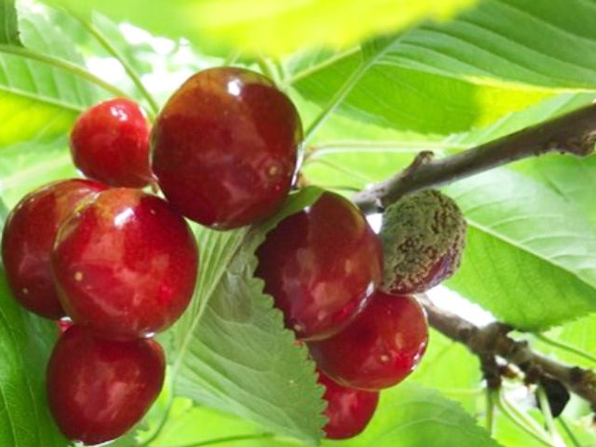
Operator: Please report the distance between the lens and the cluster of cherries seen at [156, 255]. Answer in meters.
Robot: 0.21
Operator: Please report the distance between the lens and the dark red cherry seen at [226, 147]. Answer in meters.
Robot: 0.20
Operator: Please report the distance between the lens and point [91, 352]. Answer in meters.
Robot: 0.22
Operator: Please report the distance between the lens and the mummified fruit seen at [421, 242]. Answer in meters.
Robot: 0.23
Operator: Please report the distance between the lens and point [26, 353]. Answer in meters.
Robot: 0.23
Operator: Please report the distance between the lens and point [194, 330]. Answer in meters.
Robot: 0.23
